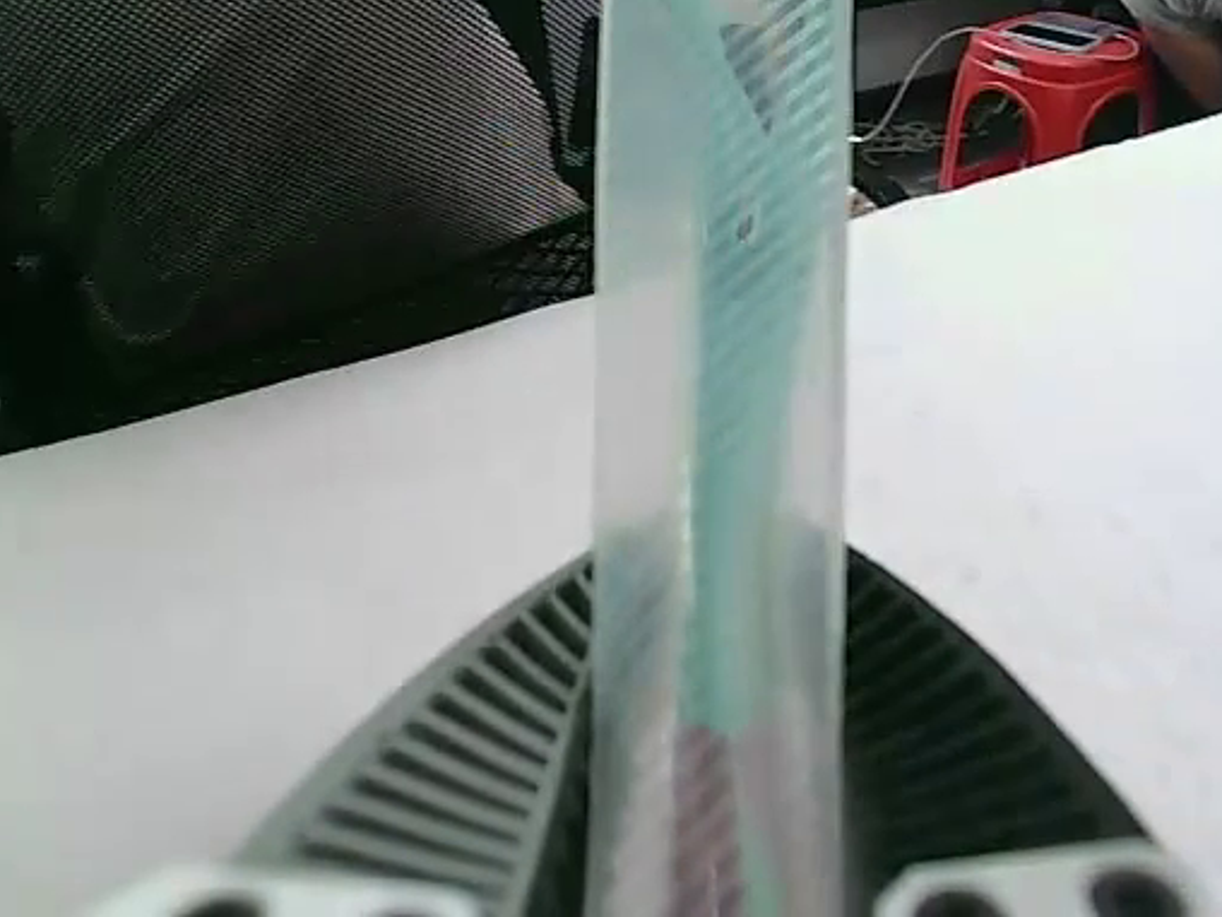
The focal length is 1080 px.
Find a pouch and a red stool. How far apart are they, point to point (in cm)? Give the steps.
Pouch: at (725, 364), depth: about 13.4 cm
Red stool: at (1047, 61), depth: about 170.9 cm
Offset across the image: about 64.2 cm
Depth offset = 170.9 - 13.4 = 157.5 cm
Total distance = sqrt(offset across the image^2 + depth offset^2) = sqrt(64.2^2 + 157.5^2) = 170.1 cm
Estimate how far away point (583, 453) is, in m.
0.456
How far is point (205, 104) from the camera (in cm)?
57.4
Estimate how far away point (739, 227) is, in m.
0.136
